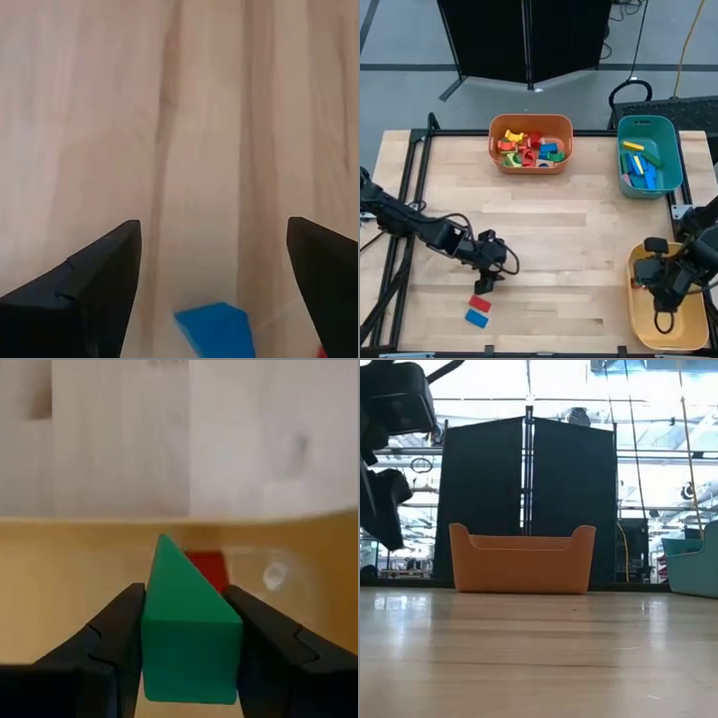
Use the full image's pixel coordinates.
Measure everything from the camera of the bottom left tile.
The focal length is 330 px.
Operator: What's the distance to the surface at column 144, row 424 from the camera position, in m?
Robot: 0.221 m.
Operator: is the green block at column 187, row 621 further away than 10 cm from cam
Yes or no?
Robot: no
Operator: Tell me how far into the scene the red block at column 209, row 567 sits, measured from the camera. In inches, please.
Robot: It's 8.4 in away.
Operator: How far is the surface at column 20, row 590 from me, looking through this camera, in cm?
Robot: Approximately 22.6 cm.
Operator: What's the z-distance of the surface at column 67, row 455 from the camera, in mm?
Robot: Estimated at 224 mm.
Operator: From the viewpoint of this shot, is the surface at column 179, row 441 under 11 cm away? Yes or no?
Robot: no
